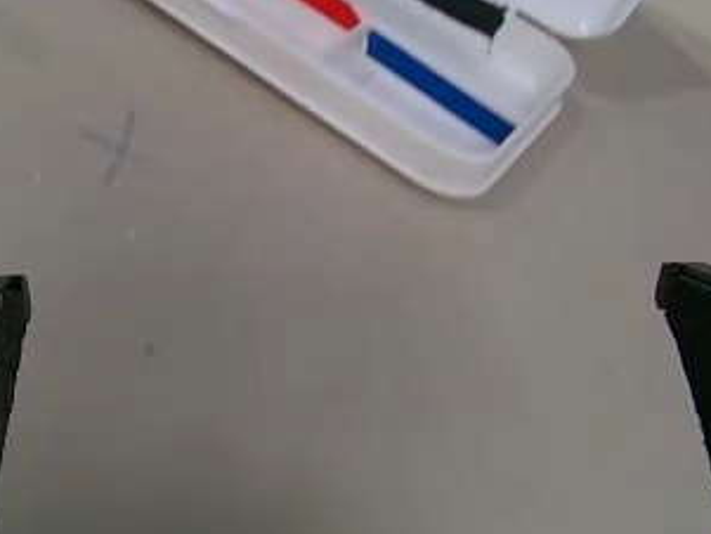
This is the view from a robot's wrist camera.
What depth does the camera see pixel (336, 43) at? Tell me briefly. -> 28.8 cm.
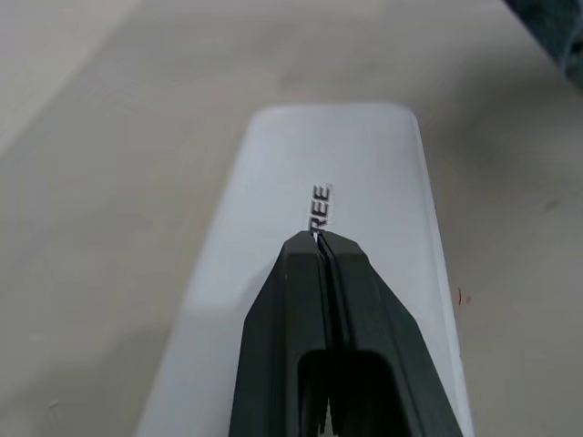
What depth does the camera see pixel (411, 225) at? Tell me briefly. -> 12.0 cm.
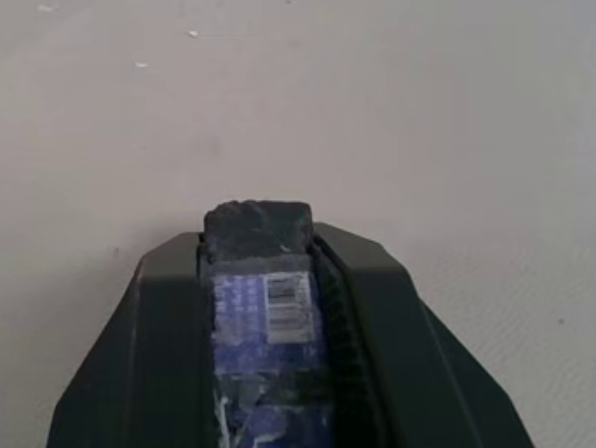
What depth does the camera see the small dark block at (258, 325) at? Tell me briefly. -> 8.0 cm.
